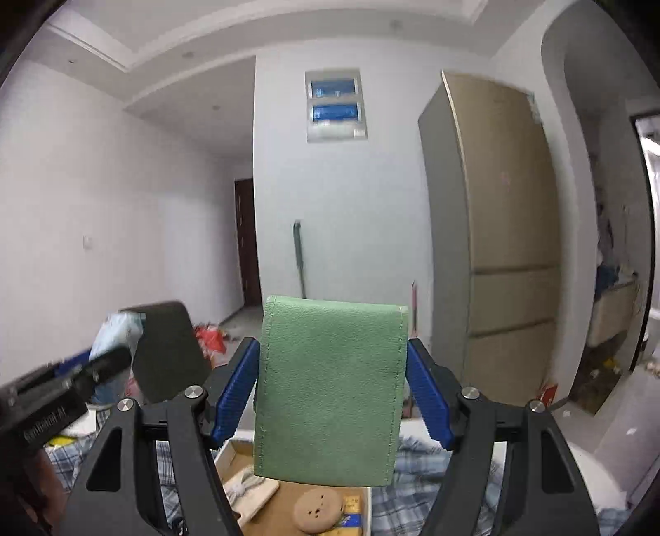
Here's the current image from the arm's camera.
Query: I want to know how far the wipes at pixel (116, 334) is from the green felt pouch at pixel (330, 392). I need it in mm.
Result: Close to 156mm.
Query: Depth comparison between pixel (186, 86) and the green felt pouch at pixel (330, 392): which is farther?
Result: It's pixel (186, 86).
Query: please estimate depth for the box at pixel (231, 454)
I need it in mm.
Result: 344mm, roughly.
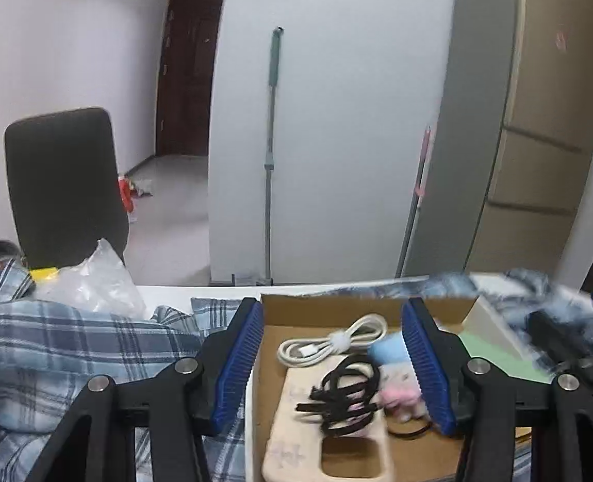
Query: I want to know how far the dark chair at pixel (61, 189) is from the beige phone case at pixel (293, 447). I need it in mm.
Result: Close to 881mm.
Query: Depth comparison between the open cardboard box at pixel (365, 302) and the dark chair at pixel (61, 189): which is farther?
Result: It's the dark chair.
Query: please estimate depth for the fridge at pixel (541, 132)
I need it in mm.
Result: 752mm, roughly.
